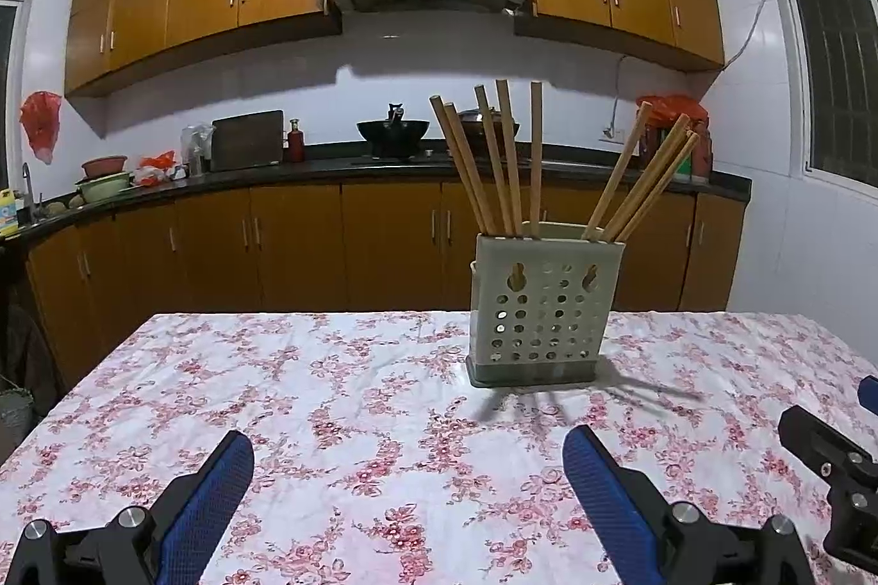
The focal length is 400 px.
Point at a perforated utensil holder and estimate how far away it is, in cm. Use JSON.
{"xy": [539, 294], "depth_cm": 32.8}
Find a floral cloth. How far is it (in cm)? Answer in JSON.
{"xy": [408, 566], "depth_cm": 19.9}
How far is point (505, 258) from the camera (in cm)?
31.1
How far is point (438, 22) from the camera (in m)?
1.596
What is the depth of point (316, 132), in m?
1.847
